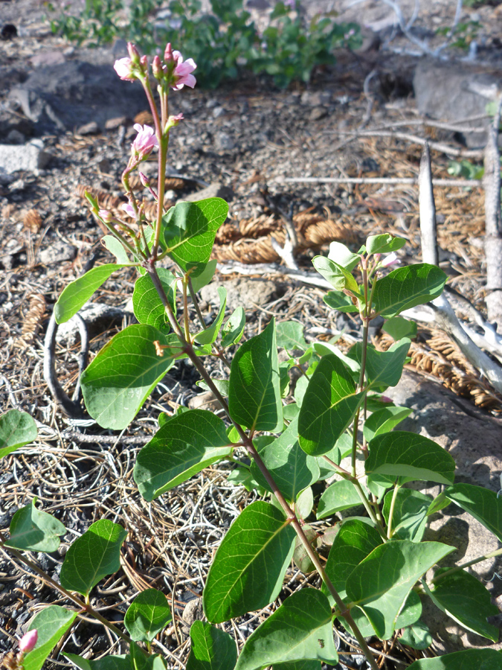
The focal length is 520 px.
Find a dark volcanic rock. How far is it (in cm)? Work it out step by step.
Position in the image: (76, 96)
Edge pixels: (9, 97), (143, 93)
Size in pixels = sqrt((143 - 9)^2 + (97 - 93)^2) = 134 px
Actual size: about 21.2 cm
Depth = focal length * actual size / size in pixels = 520 * 21.2 / 134 = 82.3 cm
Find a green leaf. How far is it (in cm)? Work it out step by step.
Position in the image: (249, 563)
Edge pixels: (216, 622), (277, 509)
Size in pixels = sqrt((277 - 216)^2 + (622 - 509)^2) = 128 px
Actual size: about 4.9 cm
Depth = focal length * actual size / size in pixels = 520 * 4.9 / 128 = 19.9 cm
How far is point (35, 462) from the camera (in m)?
0.346
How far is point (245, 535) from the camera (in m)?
0.198
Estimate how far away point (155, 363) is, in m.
0.199
